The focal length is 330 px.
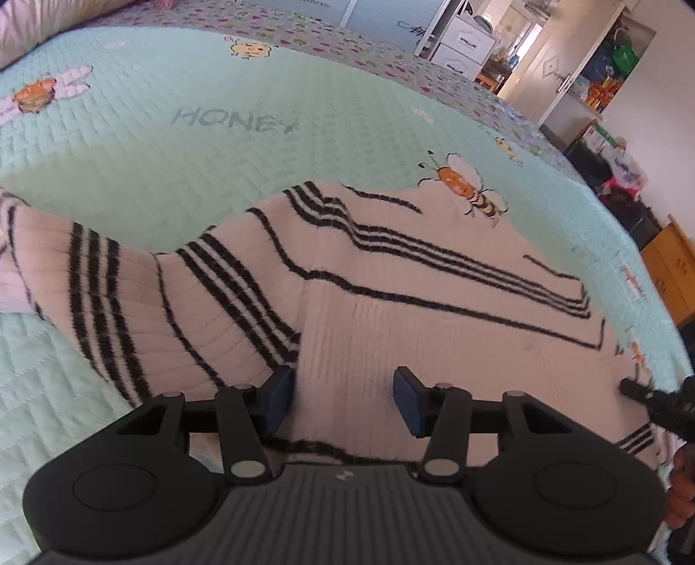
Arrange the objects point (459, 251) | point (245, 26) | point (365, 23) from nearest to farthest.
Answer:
1. point (459, 251)
2. point (245, 26)
3. point (365, 23)

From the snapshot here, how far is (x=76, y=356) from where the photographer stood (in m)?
0.119

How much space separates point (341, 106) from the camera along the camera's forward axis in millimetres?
405

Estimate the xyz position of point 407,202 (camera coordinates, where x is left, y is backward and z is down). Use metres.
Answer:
(-0.052, -0.275, -0.069)

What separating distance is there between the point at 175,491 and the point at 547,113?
2909 mm

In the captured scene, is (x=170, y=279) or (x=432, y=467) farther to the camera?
(x=170, y=279)

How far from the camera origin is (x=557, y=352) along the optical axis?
0.239 meters

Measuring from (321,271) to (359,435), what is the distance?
95mm

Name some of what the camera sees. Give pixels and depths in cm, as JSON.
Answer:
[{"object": "mint quilted bedspread", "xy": [195, 162], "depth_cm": 23.0}, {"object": "cream knit sweater", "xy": [394, 303], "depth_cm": 20.0}]

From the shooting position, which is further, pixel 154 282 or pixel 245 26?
pixel 245 26

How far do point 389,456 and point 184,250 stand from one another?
0.154 metres

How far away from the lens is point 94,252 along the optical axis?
0.346 feet

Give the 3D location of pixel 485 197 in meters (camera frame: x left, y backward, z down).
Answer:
(-0.184, -0.402, -0.115)

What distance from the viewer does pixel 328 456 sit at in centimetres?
12.3

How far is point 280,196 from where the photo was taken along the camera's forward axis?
0.715 feet

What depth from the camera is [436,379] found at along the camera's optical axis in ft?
0.560

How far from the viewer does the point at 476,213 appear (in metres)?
0.341

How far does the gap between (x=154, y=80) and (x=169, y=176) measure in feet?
0.715
